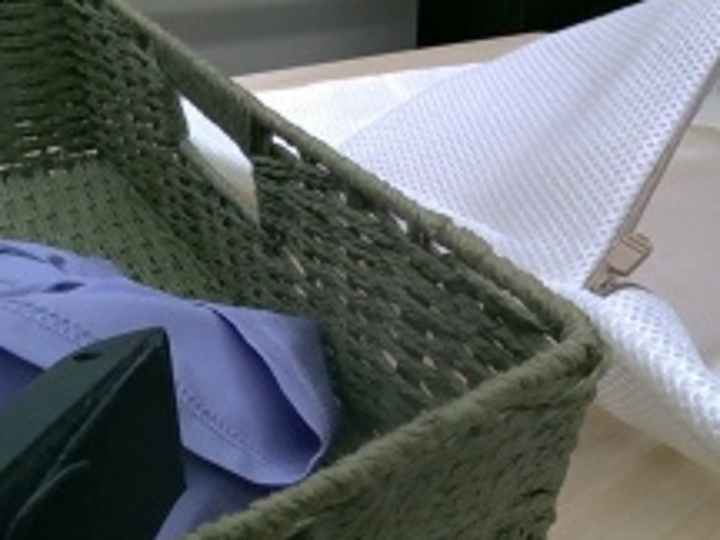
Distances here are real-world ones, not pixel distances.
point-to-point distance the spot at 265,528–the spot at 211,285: 25.4 cm
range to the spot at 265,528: 11.8 cm
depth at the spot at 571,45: 34.9 cm
